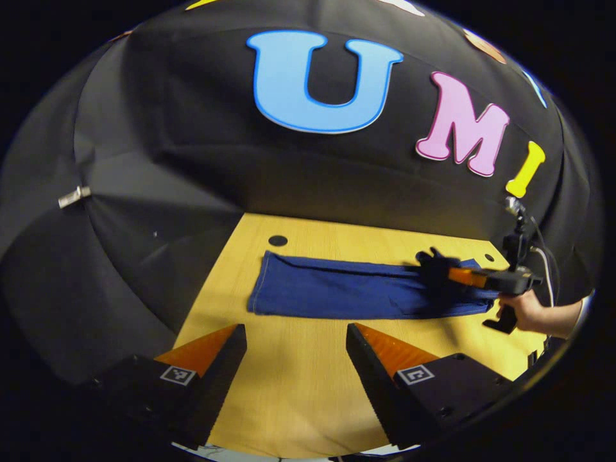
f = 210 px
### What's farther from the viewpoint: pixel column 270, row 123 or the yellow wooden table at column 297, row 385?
pixel column 270, row 123

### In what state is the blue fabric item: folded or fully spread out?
Folded into a long strip

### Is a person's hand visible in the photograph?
Yes, at the right side.

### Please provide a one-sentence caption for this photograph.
A blue cloth item lies on a wooden table before a black backdrop with colourful letters, as a hand holds a gripper device at the right.

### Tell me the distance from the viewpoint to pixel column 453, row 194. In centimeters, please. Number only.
53.5

